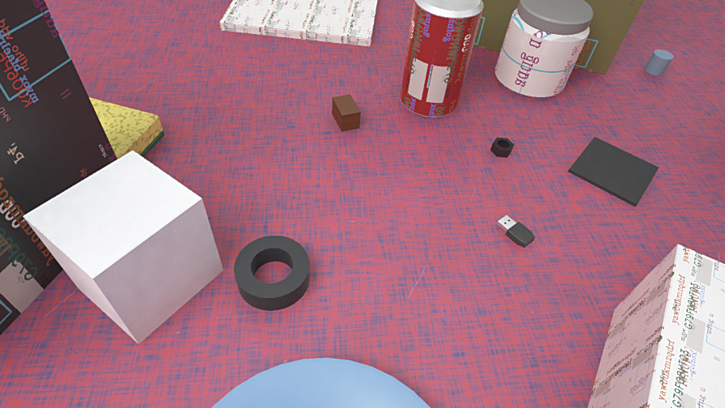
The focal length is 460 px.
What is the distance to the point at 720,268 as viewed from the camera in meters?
0.29

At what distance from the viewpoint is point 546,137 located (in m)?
0.50

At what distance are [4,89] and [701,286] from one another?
43.2cm

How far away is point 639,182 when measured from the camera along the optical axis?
460 millimetres

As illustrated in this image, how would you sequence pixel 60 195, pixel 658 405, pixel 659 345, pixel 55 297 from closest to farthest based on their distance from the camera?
pixel 658 405 → pixel 659 345 → pixel 60 195 → pixel 55 297

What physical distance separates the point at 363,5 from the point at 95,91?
36.5 centimetres

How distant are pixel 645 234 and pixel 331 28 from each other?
17.12 inches

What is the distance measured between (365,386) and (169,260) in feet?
0.50

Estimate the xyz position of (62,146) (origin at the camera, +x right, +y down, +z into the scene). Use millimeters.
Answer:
(-210, -40, 324)

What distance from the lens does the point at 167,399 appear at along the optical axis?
11.88 inches

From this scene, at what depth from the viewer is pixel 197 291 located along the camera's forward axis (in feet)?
1.16

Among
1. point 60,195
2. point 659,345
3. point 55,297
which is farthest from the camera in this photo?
point 55,297

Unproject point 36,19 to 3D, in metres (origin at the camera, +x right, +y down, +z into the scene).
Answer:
(-0.196, -0.112, 0.279)

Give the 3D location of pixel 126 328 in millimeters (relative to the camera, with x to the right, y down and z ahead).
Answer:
(-158, 83, 309)

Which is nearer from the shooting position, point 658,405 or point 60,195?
point 658,405

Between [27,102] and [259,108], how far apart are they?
0.24 metres

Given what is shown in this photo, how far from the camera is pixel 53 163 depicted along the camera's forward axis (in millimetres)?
322

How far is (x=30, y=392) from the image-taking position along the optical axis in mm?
299

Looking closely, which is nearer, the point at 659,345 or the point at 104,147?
the point at 659,345

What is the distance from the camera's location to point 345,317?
0.35 metres

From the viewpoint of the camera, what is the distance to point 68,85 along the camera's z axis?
1.030ft

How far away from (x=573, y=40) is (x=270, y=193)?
35.5 cm
